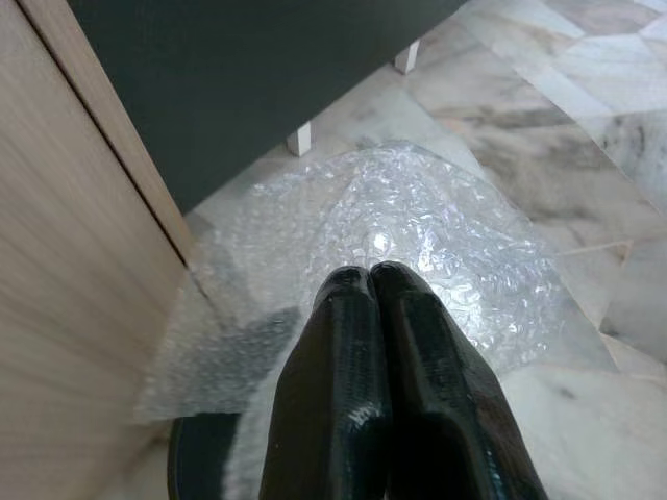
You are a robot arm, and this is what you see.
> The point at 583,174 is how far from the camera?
~97.7 centimeters.
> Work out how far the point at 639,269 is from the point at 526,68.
~60.6 centimeters.
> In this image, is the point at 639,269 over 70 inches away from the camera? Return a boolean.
False
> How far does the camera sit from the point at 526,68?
~114.2 centimeters.
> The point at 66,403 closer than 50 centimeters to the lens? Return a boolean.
True
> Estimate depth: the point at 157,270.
~33.1 centimeters.
